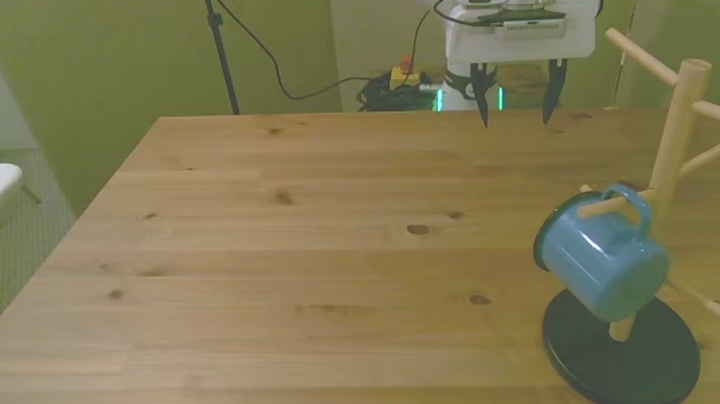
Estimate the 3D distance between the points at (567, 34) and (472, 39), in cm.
12.6
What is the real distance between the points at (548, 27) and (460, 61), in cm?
12.3
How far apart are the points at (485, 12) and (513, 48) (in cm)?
6.6
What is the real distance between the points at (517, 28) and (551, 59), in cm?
6.7
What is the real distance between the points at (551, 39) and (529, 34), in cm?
3.0
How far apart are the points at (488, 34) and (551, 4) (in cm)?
8.7
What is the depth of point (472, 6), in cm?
66.7
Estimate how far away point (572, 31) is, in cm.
69.5
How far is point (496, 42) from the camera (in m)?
0.70
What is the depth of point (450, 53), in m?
0.71
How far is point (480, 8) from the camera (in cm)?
67.6
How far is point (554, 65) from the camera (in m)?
0.72
